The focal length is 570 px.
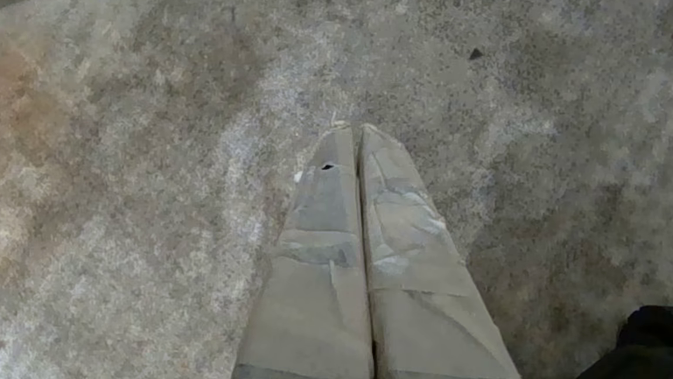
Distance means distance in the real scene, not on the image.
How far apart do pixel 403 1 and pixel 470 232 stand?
0.247 metres

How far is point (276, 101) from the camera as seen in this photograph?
0.578 metres

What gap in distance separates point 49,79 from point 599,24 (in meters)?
0.571

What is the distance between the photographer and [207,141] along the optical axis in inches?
22.64

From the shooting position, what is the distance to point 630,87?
0.596 metres

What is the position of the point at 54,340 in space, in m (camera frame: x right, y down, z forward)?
(-0.292, 0.155, 0.569)

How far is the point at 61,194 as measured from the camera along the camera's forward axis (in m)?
0.568

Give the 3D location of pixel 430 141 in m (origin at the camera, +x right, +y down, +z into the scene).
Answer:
(0.094, -0.049, 0.587)

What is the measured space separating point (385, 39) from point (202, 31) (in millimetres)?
189

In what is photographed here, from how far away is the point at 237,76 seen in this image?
0.576 metres

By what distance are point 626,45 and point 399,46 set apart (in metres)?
0.233

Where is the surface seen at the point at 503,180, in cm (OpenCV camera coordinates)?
(16.9, -0.9, 59.0)

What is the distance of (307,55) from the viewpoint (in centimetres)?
58.0

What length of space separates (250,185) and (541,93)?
312 mm

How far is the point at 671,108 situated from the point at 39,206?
0.658 m

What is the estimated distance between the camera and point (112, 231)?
57.1cm

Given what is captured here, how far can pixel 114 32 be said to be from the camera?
0.570m

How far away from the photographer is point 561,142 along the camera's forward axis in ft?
1.945
